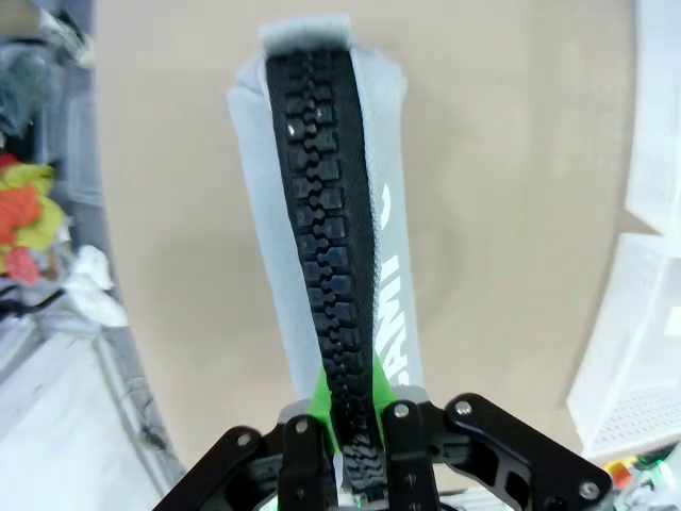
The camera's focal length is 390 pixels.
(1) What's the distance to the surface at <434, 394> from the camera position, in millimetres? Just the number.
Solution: 343
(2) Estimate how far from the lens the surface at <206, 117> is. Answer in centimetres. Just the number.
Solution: 25.6
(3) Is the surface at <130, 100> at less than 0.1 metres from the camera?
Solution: No.
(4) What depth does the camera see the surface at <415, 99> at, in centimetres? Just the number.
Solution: 24.8
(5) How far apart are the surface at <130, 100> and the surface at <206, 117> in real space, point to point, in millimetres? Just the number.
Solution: 69
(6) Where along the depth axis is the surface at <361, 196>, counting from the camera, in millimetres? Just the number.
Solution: 102
